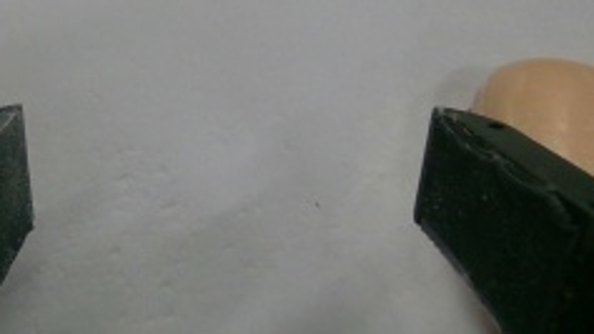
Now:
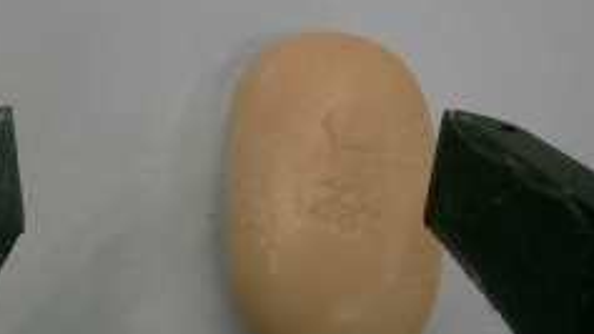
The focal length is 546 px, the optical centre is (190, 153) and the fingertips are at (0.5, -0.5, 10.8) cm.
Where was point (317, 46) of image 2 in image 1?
[554, 64]
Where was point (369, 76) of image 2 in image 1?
out of view
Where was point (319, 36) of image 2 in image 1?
[550, 58]
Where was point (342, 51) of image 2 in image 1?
[582, 71]
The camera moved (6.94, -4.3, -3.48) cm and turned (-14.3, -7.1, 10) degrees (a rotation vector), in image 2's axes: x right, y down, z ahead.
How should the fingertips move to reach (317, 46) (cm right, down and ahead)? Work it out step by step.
Same point in image 1: (554, 64)
Lens distortion: small
With the camera's turn undone = (554, 64) rotated by (14.3, 7.1, -10) degrees = (666, -187)
Shift in x = 666 − 317 = 349 px
Pixels from centre = 666 − 190 = 476 px
Depth = (focal length × move right − pixels from centre × move ahead) / shift = (546 × 6.94 − 476 × (-3.48)) / 349 = (3789.24 − (-1656.48)) / 349 = 5445.72 / 349 = 15.6 cm
Right of the camera = (x − centre x) × depth / focal length = (317 − 190) × 15.6 / 546 = 3.6 cm
Down from the camera = (y − centre y) × depth / focal length = (46 − 153) × 15.6 / 546 = -3.1 cm
Offset = (right, down, depth) − fingertips = (3.6, -3.1, 15.6) − (0.5, -0.5, 10.8) = (3.1, -2.6, 4.8) cm
Would closing now pinch that exact spot? no
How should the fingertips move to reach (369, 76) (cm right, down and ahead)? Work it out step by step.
Same point in image 1: out of view, so can't triangulate
Depth by eye ≈ 14.8 cm
Right of the camera = (x − centre x) × depth / focal length = (369 − 190) × 14.8 / 546 = 4.9 cm
Down from the camera = (y − centre y) × depth / focal length = (76 − 153) × 14.8 / 546 = -2.1 cm
Offset = (right, down, depth) − fingertips = (4.9, -2.1, 14.8) − (0.5, -0.5, 10.8) = (4.4, -1.6, 4.0) cm
Would closing now pinch that exact spot? no
